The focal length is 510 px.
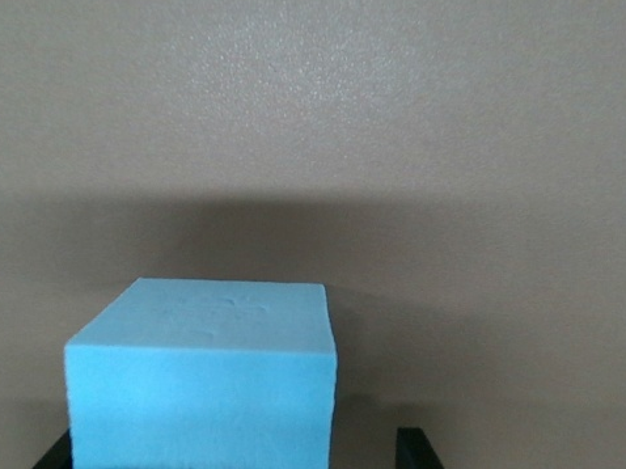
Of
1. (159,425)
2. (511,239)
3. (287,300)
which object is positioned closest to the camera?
(159,425)

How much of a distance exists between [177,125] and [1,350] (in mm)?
97

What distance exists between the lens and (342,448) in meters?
0.18

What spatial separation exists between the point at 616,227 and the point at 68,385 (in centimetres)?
16.7

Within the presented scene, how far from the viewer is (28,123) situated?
15.3 centimetres

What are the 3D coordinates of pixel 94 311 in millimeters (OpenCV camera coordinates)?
(-73, 26, 163)

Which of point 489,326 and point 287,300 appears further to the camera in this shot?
point 489,326

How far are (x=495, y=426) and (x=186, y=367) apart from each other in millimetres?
121

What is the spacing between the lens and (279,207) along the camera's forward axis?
162mm

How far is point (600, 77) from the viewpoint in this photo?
0.528 feet

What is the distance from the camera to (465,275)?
0.17m

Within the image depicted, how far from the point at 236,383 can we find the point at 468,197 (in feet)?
0.32

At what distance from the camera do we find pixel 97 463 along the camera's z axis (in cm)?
10.9

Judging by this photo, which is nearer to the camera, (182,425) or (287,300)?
(182,425)

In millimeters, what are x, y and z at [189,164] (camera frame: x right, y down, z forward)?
(-39, -22, 158)

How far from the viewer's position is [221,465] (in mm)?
111

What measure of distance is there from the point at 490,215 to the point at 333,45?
73 mm

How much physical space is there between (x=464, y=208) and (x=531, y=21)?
5.9 cm

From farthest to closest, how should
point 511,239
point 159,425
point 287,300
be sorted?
point 511,239 → point 287,300 → point 159,425

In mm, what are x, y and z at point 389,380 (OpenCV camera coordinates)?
(26, 50, 173)

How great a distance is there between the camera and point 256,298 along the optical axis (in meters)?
0.15

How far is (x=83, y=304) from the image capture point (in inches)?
6.41

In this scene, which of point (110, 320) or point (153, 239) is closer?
point (110, 320)
